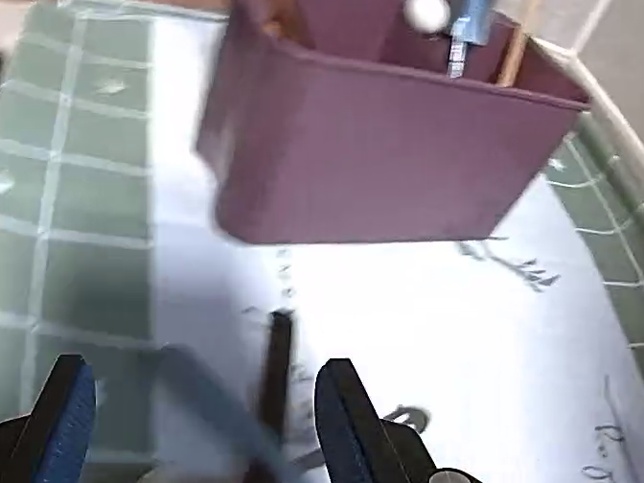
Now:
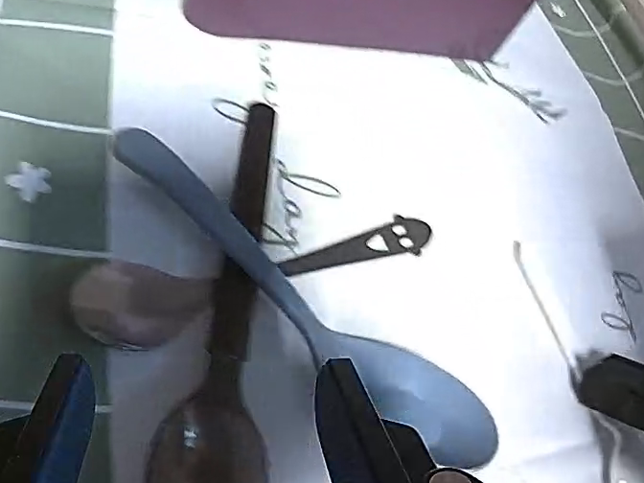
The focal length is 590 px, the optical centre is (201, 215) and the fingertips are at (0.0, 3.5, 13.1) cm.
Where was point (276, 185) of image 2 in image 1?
[295, 389]
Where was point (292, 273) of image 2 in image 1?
[309, 467]
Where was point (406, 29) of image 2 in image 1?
[412, 222]
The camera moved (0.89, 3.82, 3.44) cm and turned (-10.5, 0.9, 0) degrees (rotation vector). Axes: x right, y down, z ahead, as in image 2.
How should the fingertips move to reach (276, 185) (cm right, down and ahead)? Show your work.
In image 1: (295, 389)
Lens distortion: too large to triangulate
Estimated depth ≈ 21.0 cm
Right of the camera = (x - centre x) · depth / focal length = (276 - 201) · 21.0 / 590 = 2.7 cm
Down from the camera = (y - centre y) · depth / focal length = (185 - 215) · 21.0 / 590 = -1.1 cm
Offset = (right, down, depth) - fingertips = (2.7, -1.1, 21.0) - (0.0, 3.5, 13.1) = (2.7, -4.6, 7.9) cm
If I closed now, would that point be between the fingertips? no
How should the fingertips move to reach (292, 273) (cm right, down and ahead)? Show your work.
In image 1: (309, 467)
Lens distortion: too large to triangulate
Estimated depth ≈ 19.2 cm
Right of the camera = (x - centre x) · depth / focal length = (292 - 201) · 19.2 / 590 = 3.0 cm
Down from the camera = (y - centre y) · depth / focal length = (273 - 215) · 19.2 / 590 = 1.9 cm
Offset = (right, down, depth) - fingertips = (3.0, 1.9, 19.2) - (0.0, 3.5, 13.1) = (3.0, -1.6, 6.1) cm
If I closed now, would that point be between the fingertips? no
